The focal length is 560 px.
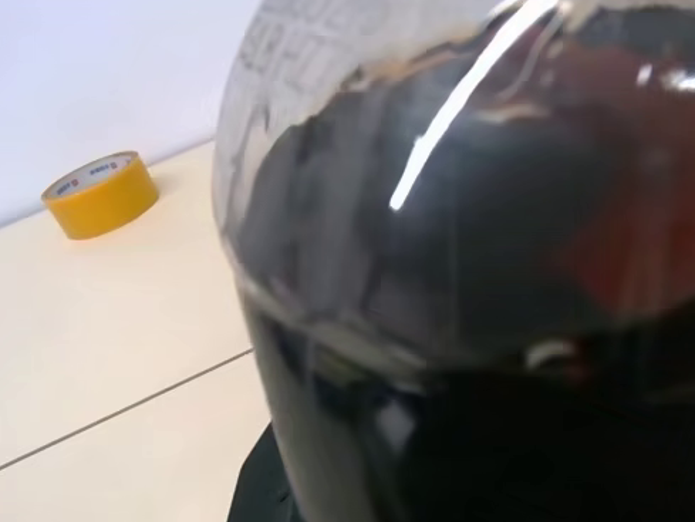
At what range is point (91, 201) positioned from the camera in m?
0.489

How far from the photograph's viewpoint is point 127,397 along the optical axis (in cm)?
29.1

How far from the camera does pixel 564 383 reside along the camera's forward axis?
0.103m

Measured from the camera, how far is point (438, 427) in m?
0.098

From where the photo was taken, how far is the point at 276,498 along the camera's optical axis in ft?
0.207

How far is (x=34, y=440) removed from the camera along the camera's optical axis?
11.27 inches

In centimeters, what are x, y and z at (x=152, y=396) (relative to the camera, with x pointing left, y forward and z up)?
(9.7, 28.5, -6.8)

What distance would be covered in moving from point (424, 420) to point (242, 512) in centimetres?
4.1

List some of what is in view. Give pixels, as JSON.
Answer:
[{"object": "dark drink", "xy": [523, 313]}]

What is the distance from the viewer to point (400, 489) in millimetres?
92

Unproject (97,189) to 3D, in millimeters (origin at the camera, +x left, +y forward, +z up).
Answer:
(210, 489, 60)

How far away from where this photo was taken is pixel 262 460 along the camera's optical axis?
70mm
